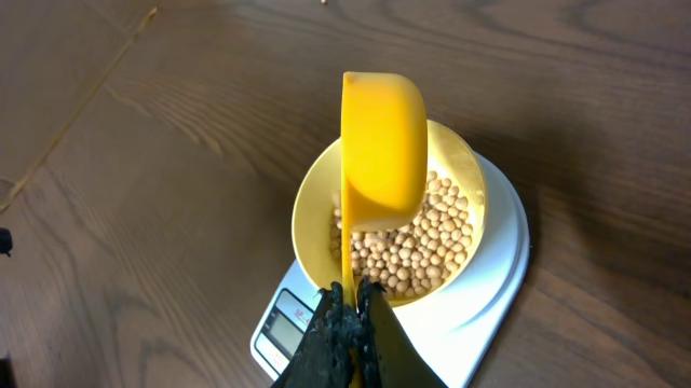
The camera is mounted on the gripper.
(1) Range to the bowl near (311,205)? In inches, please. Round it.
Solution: 9 in
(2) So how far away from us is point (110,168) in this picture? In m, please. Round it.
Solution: 0.56 m
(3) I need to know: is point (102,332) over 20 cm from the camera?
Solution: yes
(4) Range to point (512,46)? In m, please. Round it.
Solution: 0.30 m
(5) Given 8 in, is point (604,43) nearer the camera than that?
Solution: no
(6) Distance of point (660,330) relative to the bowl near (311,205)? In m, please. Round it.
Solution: 0.21 m
